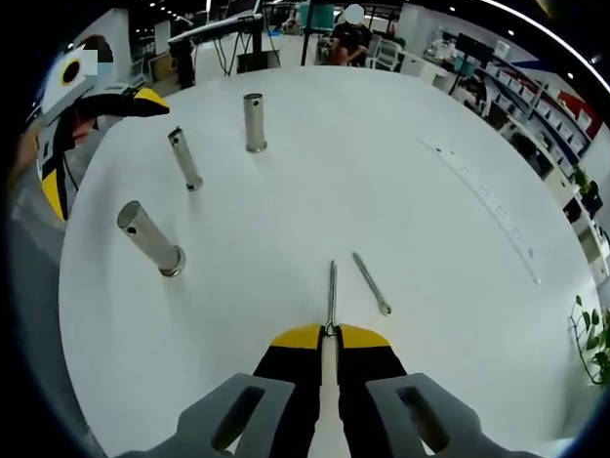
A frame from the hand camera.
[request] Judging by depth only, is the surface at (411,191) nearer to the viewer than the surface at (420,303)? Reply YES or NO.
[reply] NO.
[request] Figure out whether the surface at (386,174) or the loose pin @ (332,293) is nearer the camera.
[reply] The loose pin @ (332,293) is nearer the lens.
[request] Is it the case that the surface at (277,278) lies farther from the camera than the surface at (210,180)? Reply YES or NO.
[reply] NO.
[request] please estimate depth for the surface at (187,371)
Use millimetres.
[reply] That's 97 millimeters.
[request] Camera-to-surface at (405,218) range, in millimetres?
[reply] Maybe 177 millimeters.
